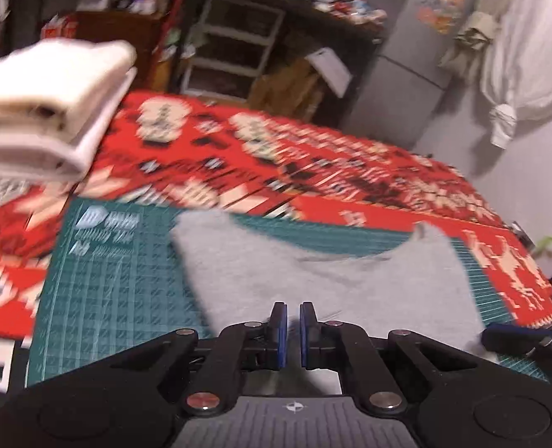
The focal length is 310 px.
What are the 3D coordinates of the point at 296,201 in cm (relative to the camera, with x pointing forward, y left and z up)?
(31.6, -2.0, 2.2)

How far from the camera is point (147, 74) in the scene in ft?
4.792

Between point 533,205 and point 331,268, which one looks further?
point 533,205

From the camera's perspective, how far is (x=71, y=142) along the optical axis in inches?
8.42

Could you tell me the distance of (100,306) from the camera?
0.161 m

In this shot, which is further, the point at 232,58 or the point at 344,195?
the point at 232,58

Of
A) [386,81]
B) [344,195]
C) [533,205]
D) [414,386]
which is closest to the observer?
[414,386]

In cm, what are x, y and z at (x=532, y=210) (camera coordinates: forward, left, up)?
(103.6, -113.5, 7.9)

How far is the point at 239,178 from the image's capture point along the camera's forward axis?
0.312 meters

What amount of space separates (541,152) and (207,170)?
57.00 inches

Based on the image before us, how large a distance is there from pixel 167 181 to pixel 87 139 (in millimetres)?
88

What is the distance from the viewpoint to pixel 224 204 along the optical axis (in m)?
0.273

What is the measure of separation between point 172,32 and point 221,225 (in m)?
1.524

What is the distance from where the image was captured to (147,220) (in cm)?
22.5

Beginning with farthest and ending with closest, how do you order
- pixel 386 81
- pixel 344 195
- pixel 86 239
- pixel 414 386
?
pixel 386 81
pixel 344 195
pixel 86 239
pixel 414 386

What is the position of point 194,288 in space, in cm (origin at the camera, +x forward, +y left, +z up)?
(18.4, 5.1, -3.9)

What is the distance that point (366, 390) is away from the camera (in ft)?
0.205

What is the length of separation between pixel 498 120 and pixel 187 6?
158.8 cm

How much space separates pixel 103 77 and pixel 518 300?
1.828 feet

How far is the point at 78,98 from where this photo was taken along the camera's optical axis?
0.198 metres

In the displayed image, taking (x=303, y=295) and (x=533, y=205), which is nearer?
(x=303, y=295)

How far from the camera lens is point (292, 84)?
4.974 feet

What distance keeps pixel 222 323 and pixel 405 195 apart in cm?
34.7
